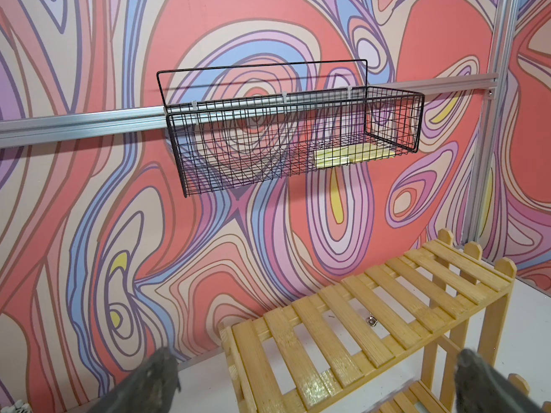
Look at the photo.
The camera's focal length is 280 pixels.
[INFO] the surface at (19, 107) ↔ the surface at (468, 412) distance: 56.0 centimeters.
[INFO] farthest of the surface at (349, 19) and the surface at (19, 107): The surface at (349, 19).
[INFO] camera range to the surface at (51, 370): 53.9 centimeters.
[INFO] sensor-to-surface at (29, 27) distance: 40.4 centimeters.
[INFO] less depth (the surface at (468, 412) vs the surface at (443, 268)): The surface at (468, 412).
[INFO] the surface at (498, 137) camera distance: 68.9 centimeters.
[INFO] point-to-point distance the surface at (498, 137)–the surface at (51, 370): 108.9 centimeters.
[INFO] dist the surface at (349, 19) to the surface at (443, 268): 47.8 centimeters.
